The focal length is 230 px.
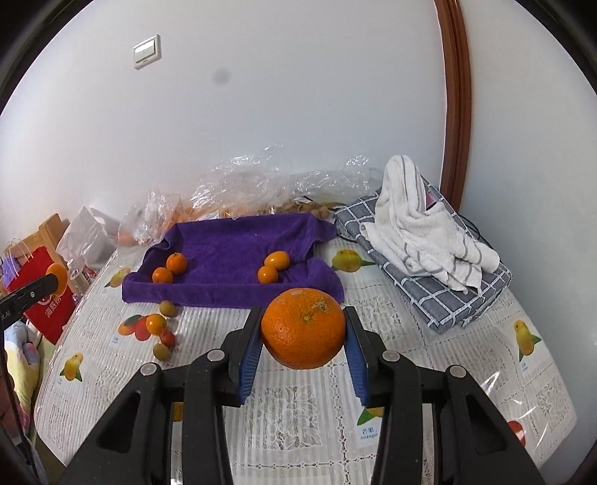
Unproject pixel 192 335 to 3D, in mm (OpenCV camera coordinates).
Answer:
(-159, 117, 286)

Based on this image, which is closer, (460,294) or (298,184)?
(460,294)

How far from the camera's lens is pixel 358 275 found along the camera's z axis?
1.199 feet

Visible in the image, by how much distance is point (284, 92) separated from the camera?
43.8cm

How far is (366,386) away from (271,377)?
0.206 m

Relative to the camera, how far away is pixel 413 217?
1.067 feet

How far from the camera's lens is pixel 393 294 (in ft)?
1.063

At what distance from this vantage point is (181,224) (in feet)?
1.589

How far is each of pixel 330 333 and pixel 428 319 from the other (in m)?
0.238

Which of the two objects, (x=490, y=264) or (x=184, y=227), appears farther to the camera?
(x=184, y=227)

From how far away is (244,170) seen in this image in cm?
49.5

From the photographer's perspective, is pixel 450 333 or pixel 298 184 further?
pixel 298 184

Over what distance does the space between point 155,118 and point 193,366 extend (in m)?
0.649

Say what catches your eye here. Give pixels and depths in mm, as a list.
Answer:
- crumpled white striped towel (422, 224): 312 mm
- large round orange (303, 328): 92 mm
- grey checked cloth (440, 295): 278 mm
- table (457, 346): 235 mm
- rumpled purple towel (239, 246): 447 mm

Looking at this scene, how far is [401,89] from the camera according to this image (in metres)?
0.426

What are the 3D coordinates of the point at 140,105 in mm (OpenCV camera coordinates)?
(-440, -402, 404)

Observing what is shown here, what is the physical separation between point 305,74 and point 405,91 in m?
0.251

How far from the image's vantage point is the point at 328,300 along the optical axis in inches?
4.13
